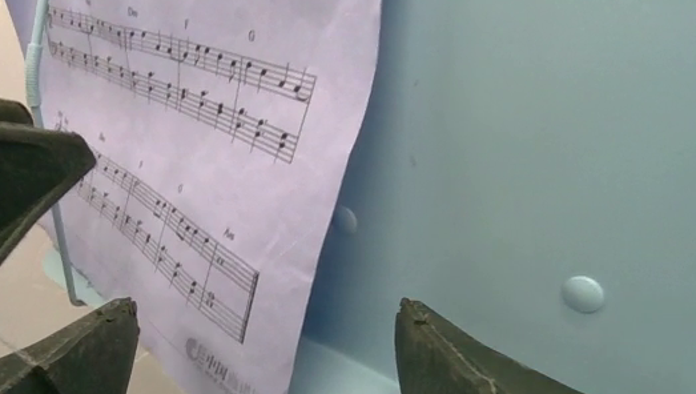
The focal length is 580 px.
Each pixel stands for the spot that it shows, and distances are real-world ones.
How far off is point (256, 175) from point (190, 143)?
3.7 centimetres

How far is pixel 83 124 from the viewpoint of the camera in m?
0.235

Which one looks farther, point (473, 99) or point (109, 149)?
point (109, 149)

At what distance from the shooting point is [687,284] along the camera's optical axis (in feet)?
0.359

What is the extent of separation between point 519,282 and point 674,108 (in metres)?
0.047

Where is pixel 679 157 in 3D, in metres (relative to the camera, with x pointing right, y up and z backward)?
(0.057, 0.006, -0.105)

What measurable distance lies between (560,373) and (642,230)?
0.037 meters

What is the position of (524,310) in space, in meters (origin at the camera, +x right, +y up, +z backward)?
(0.039, -0.026, -0.132)

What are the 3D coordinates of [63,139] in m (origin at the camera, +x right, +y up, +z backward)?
(-0.086, 0.018, -0.167)

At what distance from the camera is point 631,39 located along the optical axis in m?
0.105

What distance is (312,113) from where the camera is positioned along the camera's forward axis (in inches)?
5.43

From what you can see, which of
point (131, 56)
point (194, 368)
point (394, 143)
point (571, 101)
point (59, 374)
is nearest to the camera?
point (59, 374)

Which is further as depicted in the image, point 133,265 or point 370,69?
point 133,265

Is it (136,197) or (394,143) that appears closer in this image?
(394,143)

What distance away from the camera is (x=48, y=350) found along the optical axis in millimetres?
98

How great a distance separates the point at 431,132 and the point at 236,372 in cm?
8.2

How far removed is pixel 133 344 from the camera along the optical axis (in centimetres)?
14.0

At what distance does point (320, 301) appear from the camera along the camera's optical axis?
17.4cm

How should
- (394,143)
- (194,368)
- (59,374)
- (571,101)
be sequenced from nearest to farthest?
(59,374) < (571,101) < (394,143) < (194,368)

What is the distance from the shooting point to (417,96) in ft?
0.444

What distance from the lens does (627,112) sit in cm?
10.9

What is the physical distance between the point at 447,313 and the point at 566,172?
0.154ft
